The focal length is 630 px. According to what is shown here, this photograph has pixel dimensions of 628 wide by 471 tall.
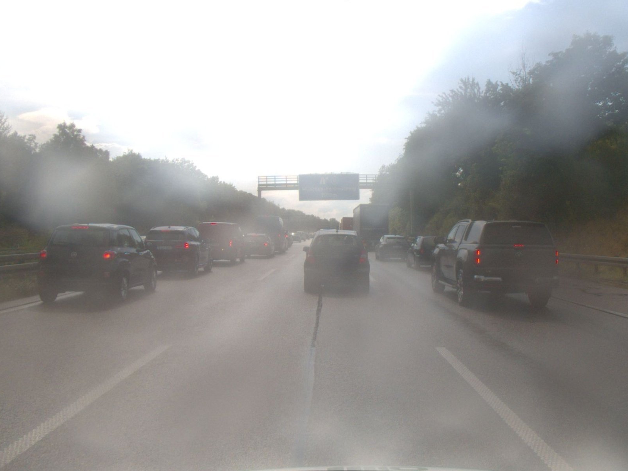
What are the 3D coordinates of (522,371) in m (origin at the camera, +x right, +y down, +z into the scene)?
(2.35, 1.46, 7.06)

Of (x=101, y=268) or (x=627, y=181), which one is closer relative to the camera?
(x=101, y=268)

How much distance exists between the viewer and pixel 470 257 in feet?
41.7

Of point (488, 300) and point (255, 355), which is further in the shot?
point (488, 300)

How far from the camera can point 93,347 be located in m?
8.66

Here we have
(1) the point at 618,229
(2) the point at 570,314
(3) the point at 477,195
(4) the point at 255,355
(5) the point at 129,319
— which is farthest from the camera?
(3) the point at 477,195

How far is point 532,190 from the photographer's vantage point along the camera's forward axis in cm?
4289

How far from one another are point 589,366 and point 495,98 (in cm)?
5224

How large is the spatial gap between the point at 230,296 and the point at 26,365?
26.0ft

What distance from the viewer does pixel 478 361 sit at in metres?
7.48

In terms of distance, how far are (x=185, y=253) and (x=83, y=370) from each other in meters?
14.2

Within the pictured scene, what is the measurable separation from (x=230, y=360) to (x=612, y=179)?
31470mm

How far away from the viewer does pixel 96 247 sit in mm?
13249

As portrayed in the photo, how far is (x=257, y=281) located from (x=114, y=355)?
12035 millimetres

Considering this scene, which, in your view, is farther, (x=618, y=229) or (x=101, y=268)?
(x=618, y=229)

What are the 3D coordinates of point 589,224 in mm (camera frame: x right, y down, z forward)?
(15479, -567, 34964)

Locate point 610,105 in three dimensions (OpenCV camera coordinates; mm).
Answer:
(18177, -7586, 38072)

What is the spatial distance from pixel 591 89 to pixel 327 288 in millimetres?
30943

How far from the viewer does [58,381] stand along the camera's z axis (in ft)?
22.0

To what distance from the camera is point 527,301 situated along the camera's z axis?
41.1 feet

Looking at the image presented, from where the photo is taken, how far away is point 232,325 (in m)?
10.5

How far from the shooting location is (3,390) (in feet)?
20.5

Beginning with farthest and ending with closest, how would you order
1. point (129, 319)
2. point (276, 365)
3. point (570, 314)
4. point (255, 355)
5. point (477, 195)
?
point (477, 195) → point (570, 314) → point (129, 319) → point (255, 355) → point (276, 365)
